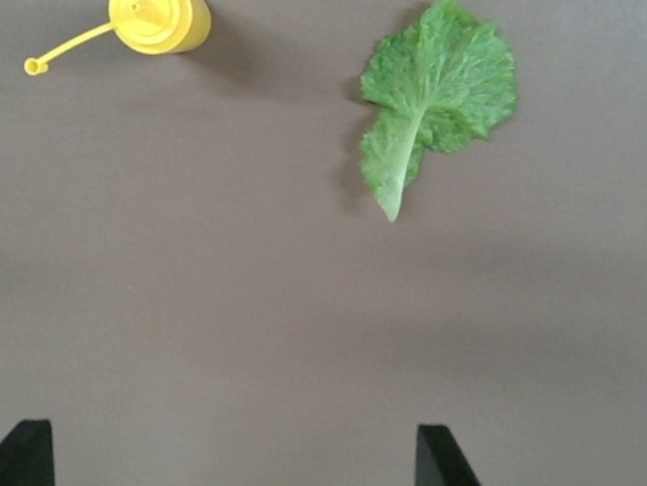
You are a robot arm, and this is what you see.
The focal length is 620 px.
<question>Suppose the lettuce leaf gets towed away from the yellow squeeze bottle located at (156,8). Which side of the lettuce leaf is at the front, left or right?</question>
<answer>Right.</answer>
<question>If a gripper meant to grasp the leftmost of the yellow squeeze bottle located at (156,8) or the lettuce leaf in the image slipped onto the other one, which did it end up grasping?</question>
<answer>The lettuce leaf.</answer>
